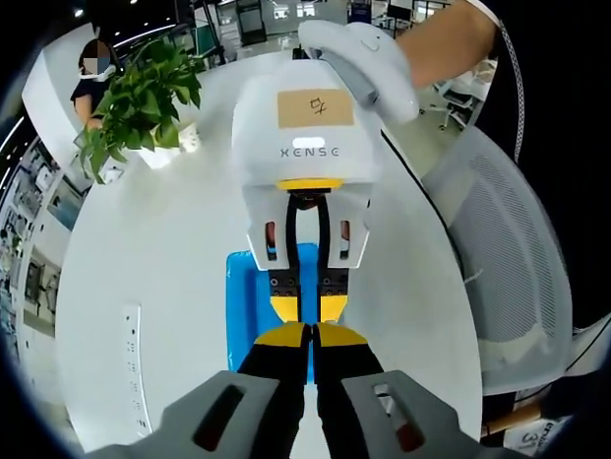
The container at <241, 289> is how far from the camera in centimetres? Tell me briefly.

It's about 27.4 cm away.

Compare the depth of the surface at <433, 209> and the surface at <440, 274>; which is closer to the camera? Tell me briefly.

The surface at <440, 274> is nearer the lens.

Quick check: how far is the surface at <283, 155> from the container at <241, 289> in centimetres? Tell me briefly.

I get 25.0 cm.

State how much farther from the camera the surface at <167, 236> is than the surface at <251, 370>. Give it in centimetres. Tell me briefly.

It's 29.1 cm deeper.

